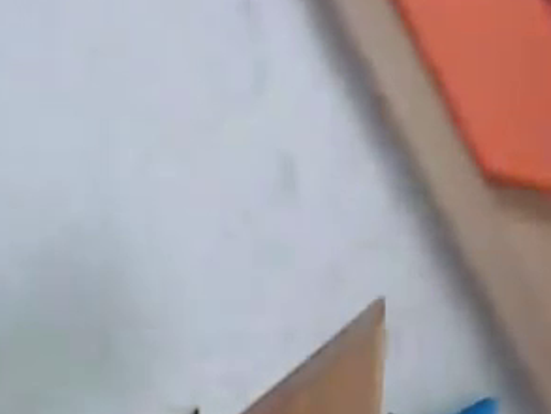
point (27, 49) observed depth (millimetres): 176
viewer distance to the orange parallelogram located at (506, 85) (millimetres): 168
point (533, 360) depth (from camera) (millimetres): 171
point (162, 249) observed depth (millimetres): 176
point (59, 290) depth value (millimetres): 177
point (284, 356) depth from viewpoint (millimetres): 177
